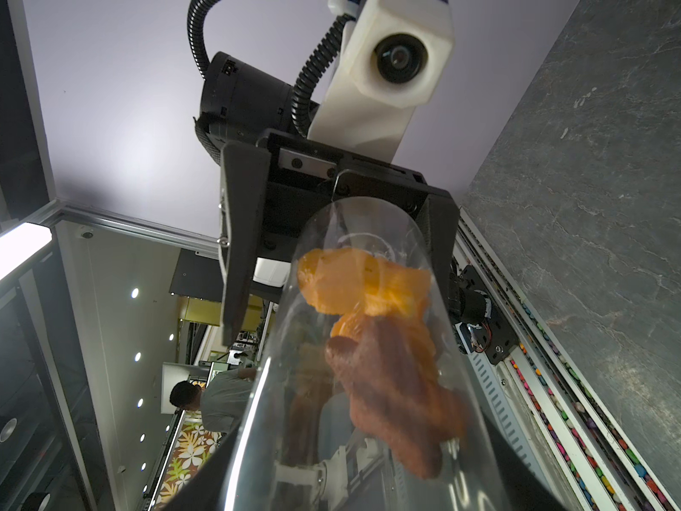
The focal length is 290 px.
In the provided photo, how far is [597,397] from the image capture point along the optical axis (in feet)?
1.149

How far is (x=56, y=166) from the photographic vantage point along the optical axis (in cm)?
65.3

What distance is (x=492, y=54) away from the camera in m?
0.544

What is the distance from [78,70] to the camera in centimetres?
55.9

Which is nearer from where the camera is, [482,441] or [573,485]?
[482,441]

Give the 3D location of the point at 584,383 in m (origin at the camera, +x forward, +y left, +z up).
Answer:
(0.369, -0.332, -0.162)

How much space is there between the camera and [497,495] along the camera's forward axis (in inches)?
2.35

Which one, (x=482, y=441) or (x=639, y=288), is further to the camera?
(x=639, y=288)

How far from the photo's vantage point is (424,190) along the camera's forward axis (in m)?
0.145

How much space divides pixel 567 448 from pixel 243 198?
49.5 centimetres

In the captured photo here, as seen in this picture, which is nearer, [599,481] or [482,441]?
[482,441]

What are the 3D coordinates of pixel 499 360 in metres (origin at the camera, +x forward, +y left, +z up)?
(0.489, -0.281, -0.171)

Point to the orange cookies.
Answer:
[364,288]

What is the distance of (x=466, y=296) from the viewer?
1.754 feet

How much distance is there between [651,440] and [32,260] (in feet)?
3.210

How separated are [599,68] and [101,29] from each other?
84.5 cm

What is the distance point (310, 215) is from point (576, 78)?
23.03 inches

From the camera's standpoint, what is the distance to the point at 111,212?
2.346ft
